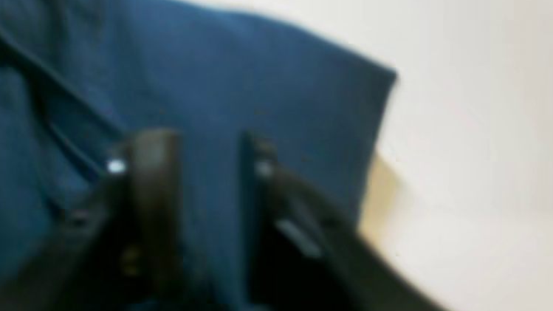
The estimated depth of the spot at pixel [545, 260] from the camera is 216mm.
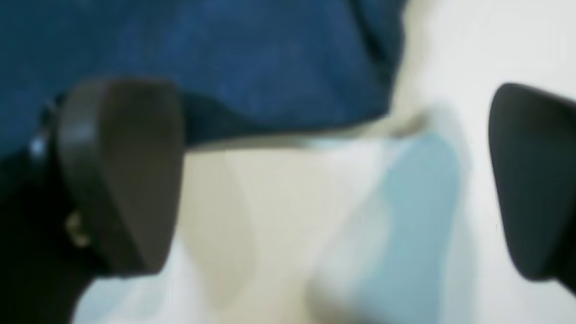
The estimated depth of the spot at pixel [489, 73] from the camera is 130mm.
